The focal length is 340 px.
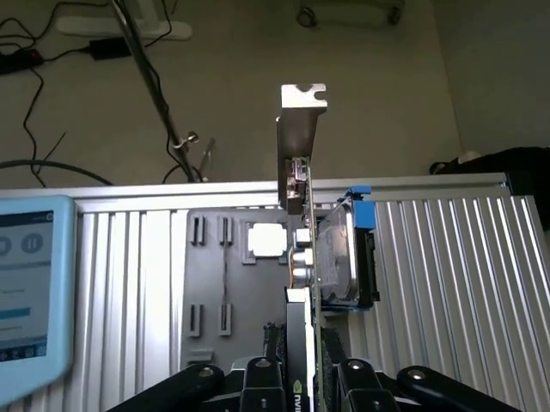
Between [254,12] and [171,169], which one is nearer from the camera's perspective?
[171,169]

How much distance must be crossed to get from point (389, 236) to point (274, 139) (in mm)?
1007

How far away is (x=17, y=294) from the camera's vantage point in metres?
0.376

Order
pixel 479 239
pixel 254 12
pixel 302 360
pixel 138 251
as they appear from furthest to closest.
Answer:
pixel 254 12, pixel 479 239, pixel 138 251, pixel 302 360

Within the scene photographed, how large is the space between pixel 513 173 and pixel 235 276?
0.454 meters

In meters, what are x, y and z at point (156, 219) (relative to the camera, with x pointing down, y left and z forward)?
(0.012, 0.157, 0.450)

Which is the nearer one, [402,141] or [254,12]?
[402,141]

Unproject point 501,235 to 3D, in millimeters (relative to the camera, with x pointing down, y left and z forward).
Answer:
(38, -335, 494)

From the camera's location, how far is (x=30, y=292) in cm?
37.8

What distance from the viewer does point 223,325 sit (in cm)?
39.4

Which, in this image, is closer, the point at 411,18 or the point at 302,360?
the point at 302,360

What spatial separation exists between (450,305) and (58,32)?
5.902 ft

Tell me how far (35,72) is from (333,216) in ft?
5.253

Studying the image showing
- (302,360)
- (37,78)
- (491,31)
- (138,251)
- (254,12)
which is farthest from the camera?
(254,12)

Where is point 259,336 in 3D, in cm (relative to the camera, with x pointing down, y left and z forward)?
(15.8, 1.8, 41.9)

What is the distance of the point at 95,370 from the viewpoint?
0.390 m

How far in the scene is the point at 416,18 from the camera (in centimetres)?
168.5

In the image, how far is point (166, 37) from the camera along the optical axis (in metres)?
1.483

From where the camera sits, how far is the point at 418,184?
1.646 feet

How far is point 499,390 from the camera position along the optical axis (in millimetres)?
434

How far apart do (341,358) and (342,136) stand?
1410mm

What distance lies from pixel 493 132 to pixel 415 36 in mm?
669

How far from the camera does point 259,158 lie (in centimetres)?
138.3
